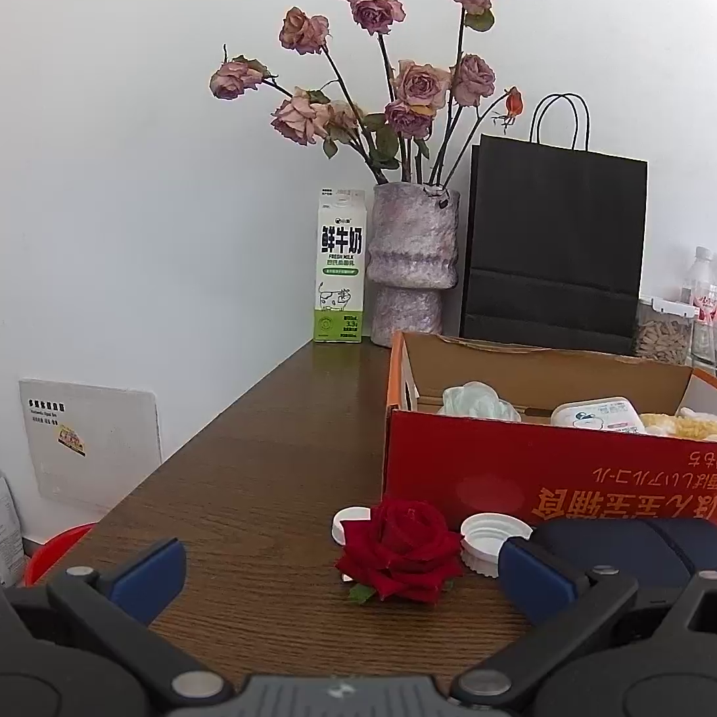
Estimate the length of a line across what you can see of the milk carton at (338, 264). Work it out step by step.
Physical size ~ 6.9 cm
Edge pixels: (317, 264), (364, 266)
Size in pixels = sqrt((364 - 317)**2 + (266 - 264)**2) = 47 px
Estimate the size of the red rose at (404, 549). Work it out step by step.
Physical size ~ 5.4 cm
Edge pixels: (345, 545), (458, 554)
Size in pixels = sqrt((458 - 345)**2 + (554 - 545)**2) = 113 px
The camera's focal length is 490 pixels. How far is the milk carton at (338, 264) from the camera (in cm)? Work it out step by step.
Distance from the camera = focal length * physical size / size in pixels = 490 * 6.9 / 47 = 71.9 cm
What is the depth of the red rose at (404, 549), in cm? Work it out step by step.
Distance from the camera = focal length * physical size / size in pixels = 490 * 5.4 / 113 = 23.4 cm
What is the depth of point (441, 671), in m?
0.18
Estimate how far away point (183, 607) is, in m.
0.21
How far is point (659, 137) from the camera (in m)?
0.59
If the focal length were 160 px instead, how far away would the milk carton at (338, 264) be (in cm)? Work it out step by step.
Distance from the camera = focal length * physical size / size in pixels = 160 * 6.9 / 47 = 23.5 cm
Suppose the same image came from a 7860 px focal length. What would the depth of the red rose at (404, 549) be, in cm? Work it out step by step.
Distance from the camera = focal length * physical size / size in pixels = 7860 * 5.4 / 113 = 375.6 cm
